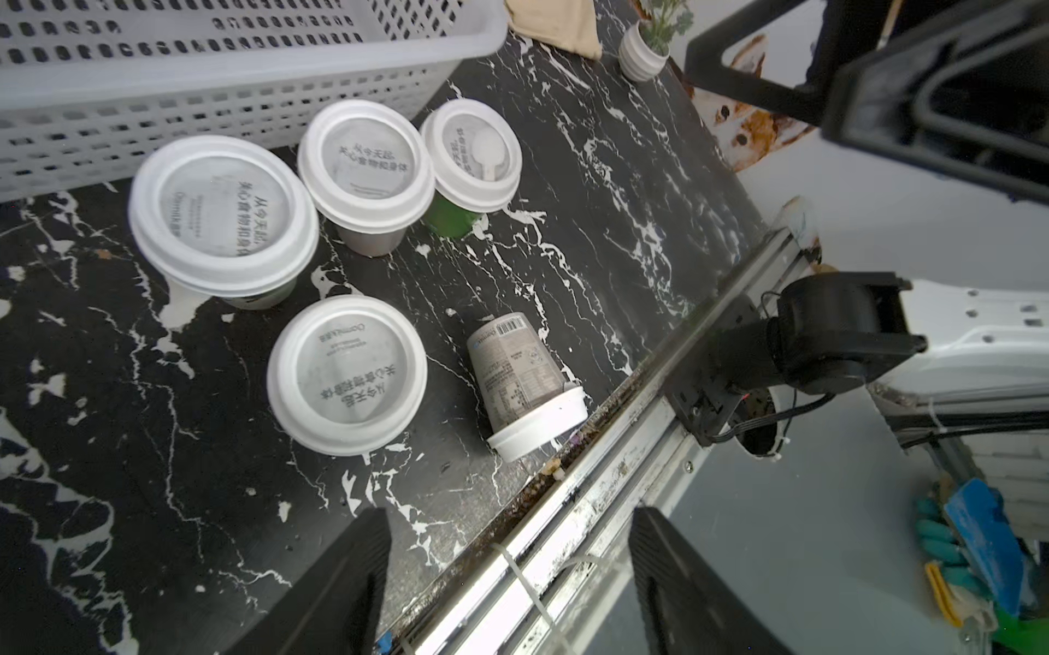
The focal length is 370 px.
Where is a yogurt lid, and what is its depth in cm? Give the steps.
Position in the image: (347, 358)
Edges: (292, 320), (402, 430)
Apparent span = sqrt((402 - 292)**2 + (430 - 320)**2) = 156 px
Real span ~ 7.0 cm
Distance = focal length * real span / apparent span = 370 * 7.0 / 156 = 16.6 cm
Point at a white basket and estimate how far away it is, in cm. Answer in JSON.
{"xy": [122, 76], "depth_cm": 13.6}
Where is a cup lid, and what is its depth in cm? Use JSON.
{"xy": [471, 140], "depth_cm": 24.4}
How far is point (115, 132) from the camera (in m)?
0.168
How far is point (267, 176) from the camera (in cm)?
17.9
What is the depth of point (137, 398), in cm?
19.1
